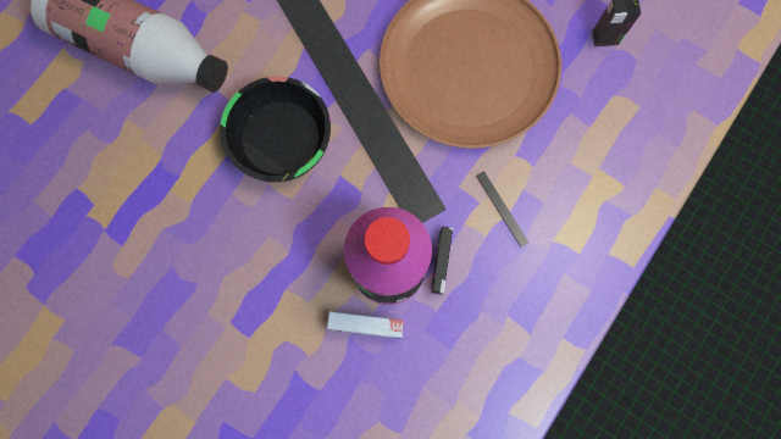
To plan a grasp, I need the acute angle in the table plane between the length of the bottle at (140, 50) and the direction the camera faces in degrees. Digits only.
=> 63
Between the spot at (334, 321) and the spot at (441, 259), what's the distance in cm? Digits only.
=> 10
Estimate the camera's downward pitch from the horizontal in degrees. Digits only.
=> 78
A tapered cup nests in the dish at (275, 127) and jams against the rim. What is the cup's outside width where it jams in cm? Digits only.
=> 9
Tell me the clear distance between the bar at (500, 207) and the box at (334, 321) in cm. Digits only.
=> 12
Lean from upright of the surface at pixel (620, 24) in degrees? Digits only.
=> 0
